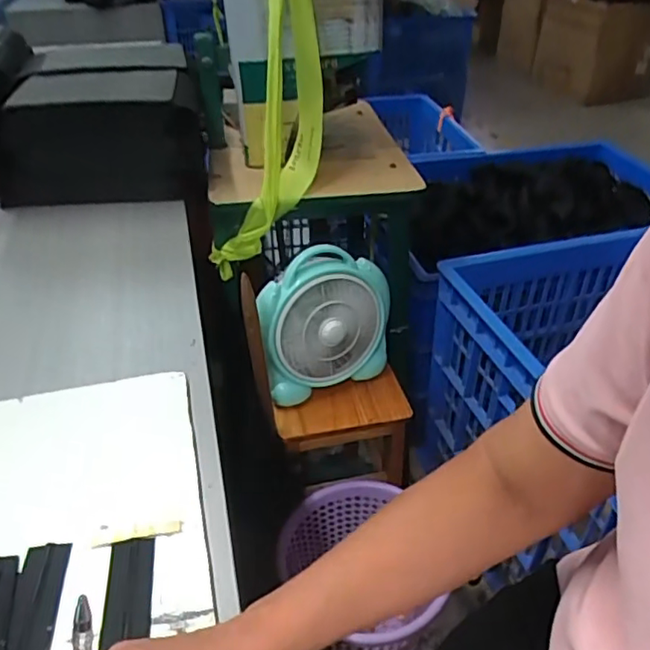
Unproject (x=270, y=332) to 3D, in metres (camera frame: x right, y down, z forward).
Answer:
(-0.082, 0.011, 0.898)

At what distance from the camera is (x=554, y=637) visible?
38.1 centimetres

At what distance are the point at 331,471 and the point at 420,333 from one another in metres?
0.417

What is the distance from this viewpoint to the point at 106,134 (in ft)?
2.622

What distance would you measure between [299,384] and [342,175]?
34.1cm

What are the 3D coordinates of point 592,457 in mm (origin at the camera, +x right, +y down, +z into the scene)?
(151, 75, 333)

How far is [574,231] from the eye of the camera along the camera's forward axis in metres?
1.586

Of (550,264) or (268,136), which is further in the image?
(550,264)

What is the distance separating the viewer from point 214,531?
452 millimetres

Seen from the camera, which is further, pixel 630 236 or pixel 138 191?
pixel 630 236

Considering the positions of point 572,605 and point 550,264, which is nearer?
point 572,605

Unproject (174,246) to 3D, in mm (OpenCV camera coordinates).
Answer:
(-210, -109, 819)

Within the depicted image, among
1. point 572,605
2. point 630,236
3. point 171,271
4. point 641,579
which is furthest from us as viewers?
point 630,236

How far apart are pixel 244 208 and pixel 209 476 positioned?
0.495 meters

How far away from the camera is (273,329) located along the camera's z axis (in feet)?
2.960

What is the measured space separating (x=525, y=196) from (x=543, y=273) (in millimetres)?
568

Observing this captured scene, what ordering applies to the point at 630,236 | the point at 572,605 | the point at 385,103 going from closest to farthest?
the point at 572,605 → the point at 630,236 → the point at 385,103

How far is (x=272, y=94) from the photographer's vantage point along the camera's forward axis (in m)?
0.826

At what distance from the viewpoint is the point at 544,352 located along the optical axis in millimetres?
1219

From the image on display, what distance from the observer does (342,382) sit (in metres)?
0.996

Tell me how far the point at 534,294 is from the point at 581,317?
14.7cm

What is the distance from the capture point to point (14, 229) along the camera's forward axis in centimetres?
80.4

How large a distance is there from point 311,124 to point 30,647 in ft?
2.420
